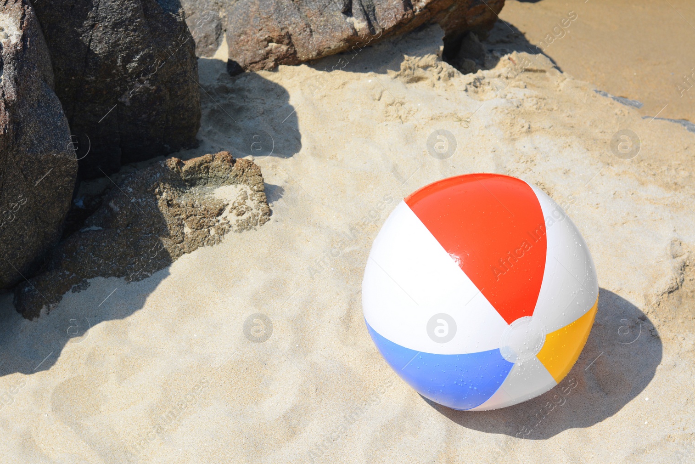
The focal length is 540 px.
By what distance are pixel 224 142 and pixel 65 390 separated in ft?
7.52

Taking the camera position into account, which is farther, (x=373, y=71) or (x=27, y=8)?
(x=373, y=71)

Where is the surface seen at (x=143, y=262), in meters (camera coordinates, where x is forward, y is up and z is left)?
(3.72, -0.21, 1.40)

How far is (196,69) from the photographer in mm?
4464

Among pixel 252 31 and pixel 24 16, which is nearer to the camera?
pixel 24 16

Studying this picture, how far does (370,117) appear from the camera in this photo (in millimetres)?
4832

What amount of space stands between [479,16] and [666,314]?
357 cm

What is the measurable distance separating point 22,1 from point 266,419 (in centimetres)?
292

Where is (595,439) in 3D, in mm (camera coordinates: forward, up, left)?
(3133, -1205, -1439)

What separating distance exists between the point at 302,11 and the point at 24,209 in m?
3.01

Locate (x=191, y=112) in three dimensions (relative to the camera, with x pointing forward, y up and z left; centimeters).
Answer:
(437, 96, 125)

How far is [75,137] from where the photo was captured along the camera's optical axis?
13.2 ft

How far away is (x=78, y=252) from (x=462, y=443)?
272 centimetres

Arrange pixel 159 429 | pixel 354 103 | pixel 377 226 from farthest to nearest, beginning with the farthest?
1. pixel 354 103
2. pixel 377 226
3. pixel 159 429

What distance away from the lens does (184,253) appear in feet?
12.5

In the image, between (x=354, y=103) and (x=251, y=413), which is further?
(x=354, y=103)

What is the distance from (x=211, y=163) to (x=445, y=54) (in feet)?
10.7

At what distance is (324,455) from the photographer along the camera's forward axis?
3.03 meters

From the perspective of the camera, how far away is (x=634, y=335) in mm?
3584

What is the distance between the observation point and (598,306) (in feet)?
12.4

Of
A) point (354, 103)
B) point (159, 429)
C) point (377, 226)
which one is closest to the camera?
point (159, 429)

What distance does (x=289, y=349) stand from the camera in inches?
135

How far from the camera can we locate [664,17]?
282 inches
